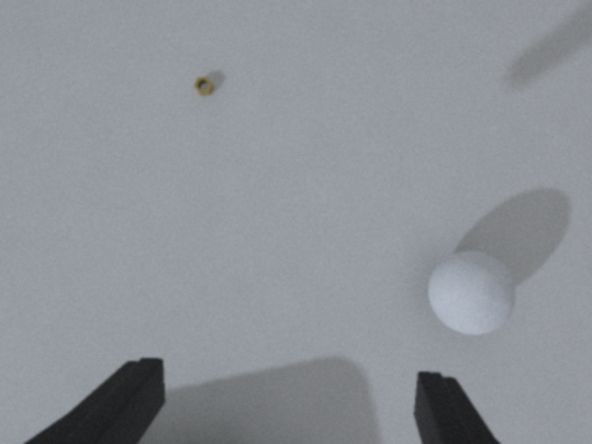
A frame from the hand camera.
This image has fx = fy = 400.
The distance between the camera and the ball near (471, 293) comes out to 18.2 centimetres.
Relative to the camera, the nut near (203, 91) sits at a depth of 24.0 centimetres.
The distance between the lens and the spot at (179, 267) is 23.4 centimetres.
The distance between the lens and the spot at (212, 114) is 24.4 centimetres.
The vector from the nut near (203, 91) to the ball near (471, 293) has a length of 18.5 centimetres.
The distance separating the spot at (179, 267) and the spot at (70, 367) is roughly 8.0 centimetres.
